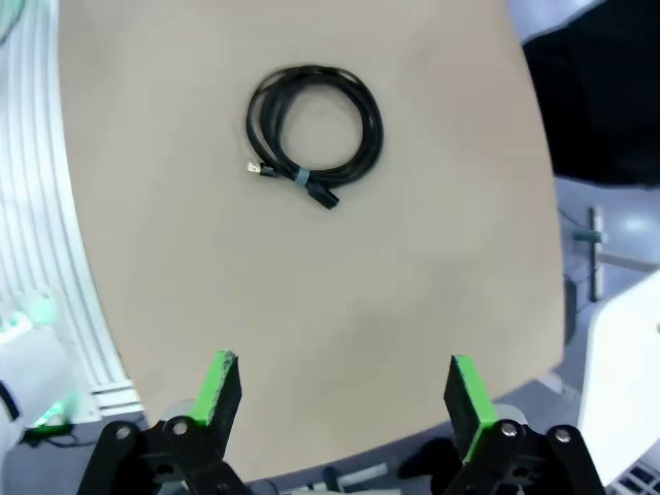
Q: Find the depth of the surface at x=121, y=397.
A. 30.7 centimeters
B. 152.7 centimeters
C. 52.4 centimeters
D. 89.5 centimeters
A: C.
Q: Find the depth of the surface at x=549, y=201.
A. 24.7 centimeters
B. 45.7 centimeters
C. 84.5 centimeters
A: B.
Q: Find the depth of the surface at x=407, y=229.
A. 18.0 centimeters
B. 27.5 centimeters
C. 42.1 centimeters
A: C.
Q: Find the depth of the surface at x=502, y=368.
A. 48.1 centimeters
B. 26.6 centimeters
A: A.
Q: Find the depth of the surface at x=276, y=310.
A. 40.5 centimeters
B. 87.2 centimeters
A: A.
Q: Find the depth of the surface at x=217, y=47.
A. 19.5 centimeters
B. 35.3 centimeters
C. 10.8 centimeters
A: B.
